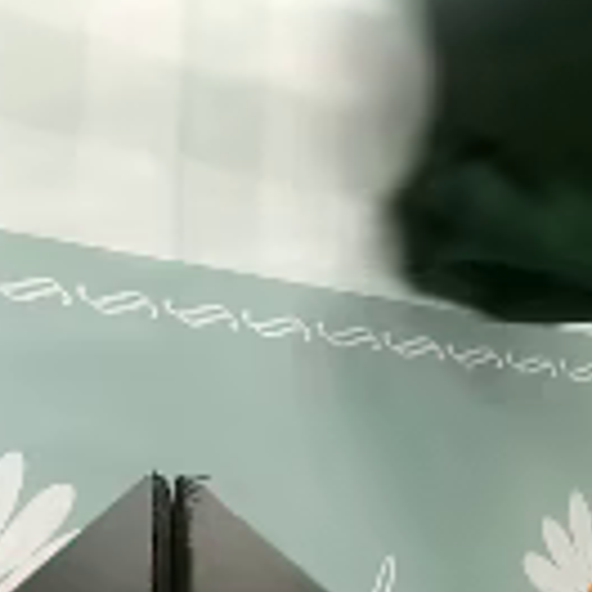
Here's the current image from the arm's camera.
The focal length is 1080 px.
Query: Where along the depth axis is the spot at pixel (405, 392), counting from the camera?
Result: 449 millimeters
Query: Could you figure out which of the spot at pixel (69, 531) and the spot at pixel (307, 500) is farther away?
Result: The spot at pixel (307, 500)
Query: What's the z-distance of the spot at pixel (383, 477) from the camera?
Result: 436 millimeters
